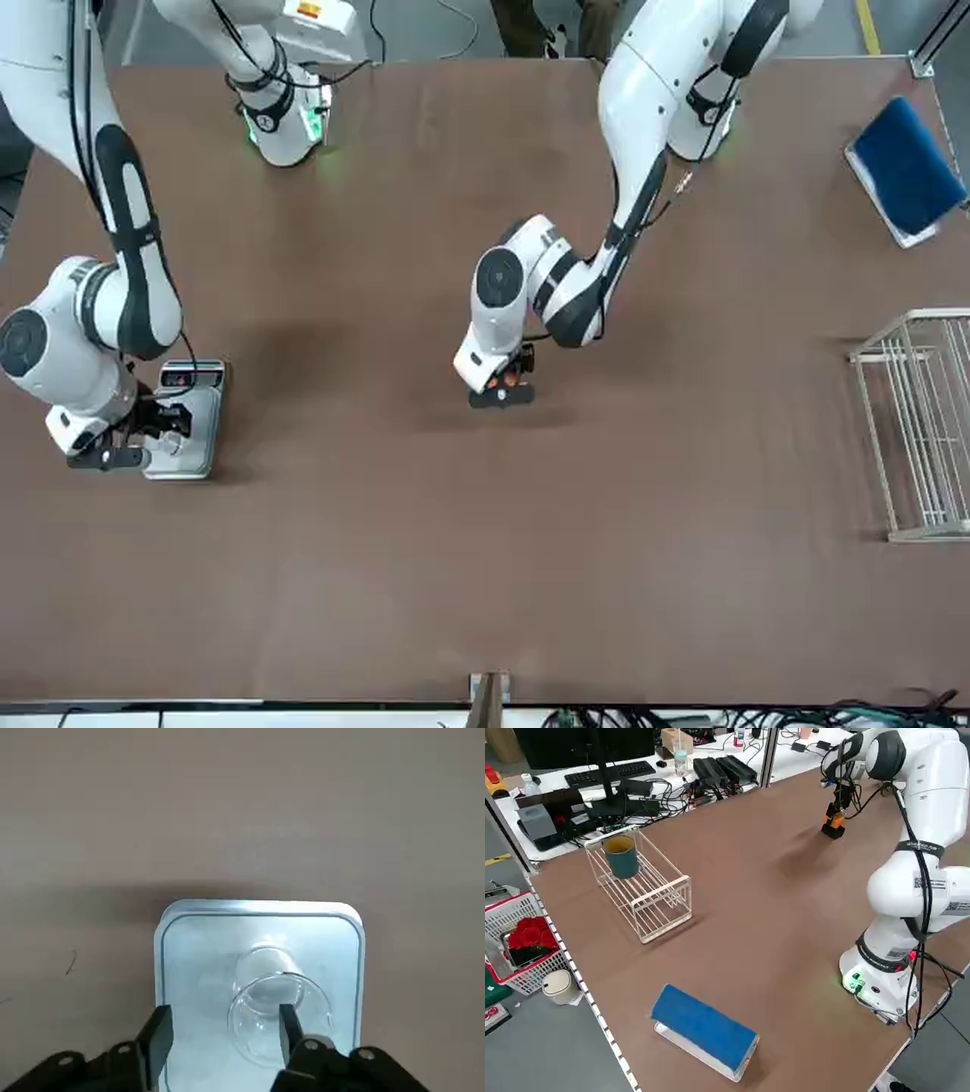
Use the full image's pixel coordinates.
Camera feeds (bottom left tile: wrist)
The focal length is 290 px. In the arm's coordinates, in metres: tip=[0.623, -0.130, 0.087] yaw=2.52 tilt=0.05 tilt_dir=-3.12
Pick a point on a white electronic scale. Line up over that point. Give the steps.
White electronic scale: at (196, 948)
Where the gripper would land: (228, 985)
Error right in the image: about -0.021 m
Error up in the image: about 0.026 m
Image right, in the arm's axes = (cos(yaw), sin(yaw)) = (cos(2.52), sin(2.52)) = (-0.813, 0.582)
Image up, in the arm's axes = (-sin(yaw), cos(yaw)) = (-0.582, -0.813)
Move = error right * image right + error up * image up = -0.021 * (-0.813, 0.582) + 0.026 * (-0.582, -0.813) = (0.002, -0.033) m
New position = tip + move = (0.623, -0.130) + (0.002, -0.033) = (0.625, -0.163) m
Length of the move = sqrt(0.002^2 + (-0.033)^2) = 0.033 m
Lined up before the move (within 0.02 m)? 0.033 >= 0.02, so no
